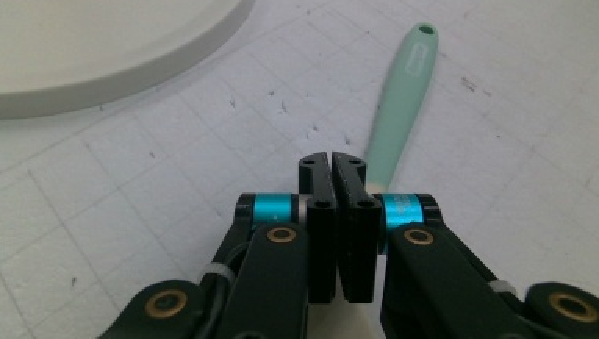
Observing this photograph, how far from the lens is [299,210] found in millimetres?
83

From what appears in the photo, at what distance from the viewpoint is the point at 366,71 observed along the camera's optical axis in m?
0.161

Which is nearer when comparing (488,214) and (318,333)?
(318,333)

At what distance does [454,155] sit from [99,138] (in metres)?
0.140

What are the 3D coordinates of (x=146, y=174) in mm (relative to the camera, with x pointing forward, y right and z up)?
(120, -55, -2)

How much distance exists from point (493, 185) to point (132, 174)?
0.137 meters

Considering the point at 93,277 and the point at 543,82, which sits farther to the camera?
the point at 543,82

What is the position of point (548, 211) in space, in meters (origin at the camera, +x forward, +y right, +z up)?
(0.131, 0.096, -0.016)

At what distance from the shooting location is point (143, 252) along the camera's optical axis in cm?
10.6

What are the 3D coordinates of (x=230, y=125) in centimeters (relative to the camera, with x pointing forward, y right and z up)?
(13.5, -2.8, 1.8)

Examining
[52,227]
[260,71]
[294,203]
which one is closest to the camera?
[294,203]

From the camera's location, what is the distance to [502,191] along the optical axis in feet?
0.439

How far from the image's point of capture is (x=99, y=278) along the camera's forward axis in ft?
0.330

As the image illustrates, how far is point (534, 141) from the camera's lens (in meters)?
0.149

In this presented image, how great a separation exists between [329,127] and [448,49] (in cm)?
8.7

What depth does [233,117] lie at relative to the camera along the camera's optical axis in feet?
0.450

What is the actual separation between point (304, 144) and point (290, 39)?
6.3cm

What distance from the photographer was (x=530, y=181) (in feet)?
0.451

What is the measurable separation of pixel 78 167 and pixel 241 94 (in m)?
0.067

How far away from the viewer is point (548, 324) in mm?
53

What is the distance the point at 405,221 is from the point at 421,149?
6.7cm

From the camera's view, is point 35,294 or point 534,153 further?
point 534,153

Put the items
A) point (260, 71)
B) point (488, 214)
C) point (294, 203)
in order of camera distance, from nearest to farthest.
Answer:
point (294, 203) < point (488, 214) < point (260, 71)
